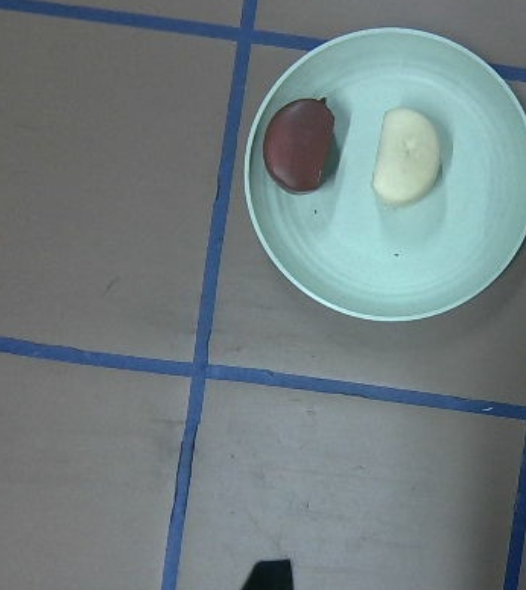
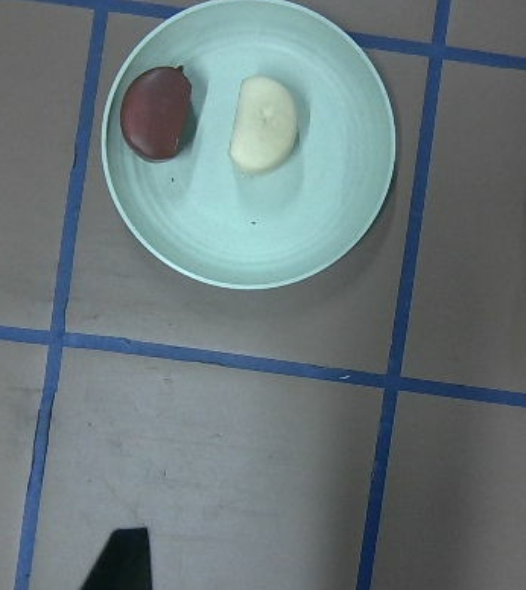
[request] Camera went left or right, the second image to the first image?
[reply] left
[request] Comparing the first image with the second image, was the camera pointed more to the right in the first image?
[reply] no
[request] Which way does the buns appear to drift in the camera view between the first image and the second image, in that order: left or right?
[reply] left
